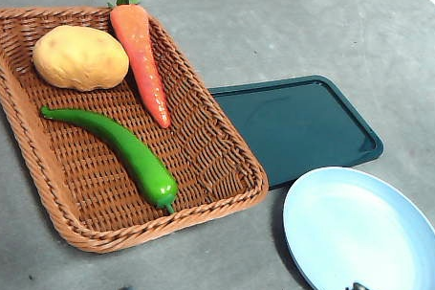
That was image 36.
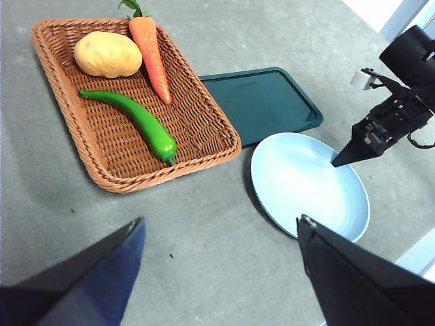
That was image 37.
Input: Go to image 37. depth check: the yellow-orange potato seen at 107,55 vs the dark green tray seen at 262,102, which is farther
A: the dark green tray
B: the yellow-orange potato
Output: A: the dark green tray
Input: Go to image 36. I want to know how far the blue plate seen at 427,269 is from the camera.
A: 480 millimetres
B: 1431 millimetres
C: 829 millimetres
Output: A: 480 millimetres
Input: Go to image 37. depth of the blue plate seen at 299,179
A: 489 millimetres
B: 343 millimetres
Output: A: 489 millimetres
